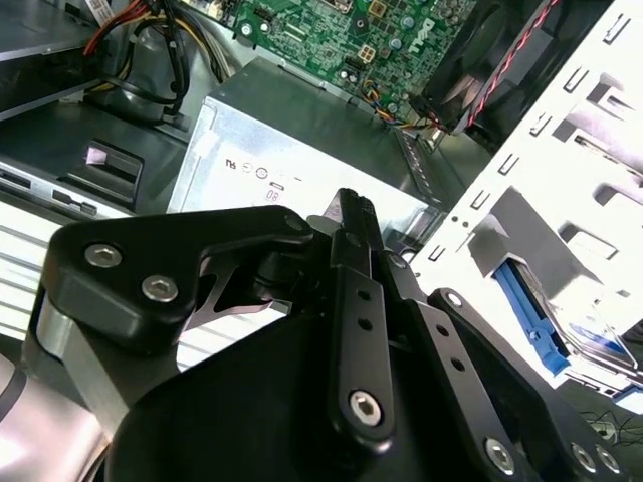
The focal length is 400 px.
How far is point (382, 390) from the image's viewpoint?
67mm

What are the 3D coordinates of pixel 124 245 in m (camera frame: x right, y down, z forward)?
(-0.039, 0.001, 0.079)

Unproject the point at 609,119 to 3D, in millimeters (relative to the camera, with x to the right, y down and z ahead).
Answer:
(248, -102, 337)

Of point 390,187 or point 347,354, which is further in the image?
point 390,187

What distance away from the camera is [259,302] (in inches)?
4.60

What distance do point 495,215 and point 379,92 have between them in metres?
0.17

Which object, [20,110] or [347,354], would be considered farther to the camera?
[20,110]

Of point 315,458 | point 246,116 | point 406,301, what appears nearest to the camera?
point 315,458

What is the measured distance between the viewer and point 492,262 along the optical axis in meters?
0.38

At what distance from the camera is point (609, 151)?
35.1 centimetres

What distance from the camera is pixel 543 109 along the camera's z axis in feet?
0.58

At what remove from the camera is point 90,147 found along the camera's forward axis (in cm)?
21.2

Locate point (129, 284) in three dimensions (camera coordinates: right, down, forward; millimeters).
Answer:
(-34, 8, 71)

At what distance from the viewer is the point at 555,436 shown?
3.06 inches

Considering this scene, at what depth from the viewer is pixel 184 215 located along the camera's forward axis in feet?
0.32

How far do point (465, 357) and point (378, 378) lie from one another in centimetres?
2.7

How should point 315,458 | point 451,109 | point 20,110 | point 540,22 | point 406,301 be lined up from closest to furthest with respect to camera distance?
point 315,458 < point 406,301 < point 540,22 < point 451,109 < point 20,110

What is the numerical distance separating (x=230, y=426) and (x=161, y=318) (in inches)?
0.86

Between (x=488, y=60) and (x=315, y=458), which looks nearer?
(x=315, y=458)

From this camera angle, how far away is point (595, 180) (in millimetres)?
370

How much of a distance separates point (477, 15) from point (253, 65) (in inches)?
6.08

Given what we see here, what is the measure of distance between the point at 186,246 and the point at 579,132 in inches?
13.85

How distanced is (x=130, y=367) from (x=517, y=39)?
0.632 ft
